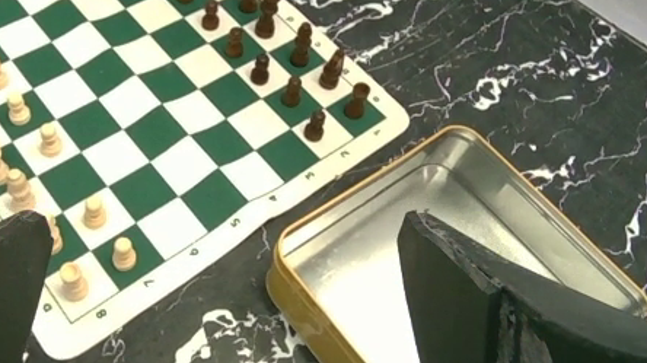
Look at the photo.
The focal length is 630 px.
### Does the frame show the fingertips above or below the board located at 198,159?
below

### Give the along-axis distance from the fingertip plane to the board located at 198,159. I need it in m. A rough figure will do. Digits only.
0.22

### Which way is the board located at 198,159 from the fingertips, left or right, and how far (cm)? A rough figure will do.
left: 3

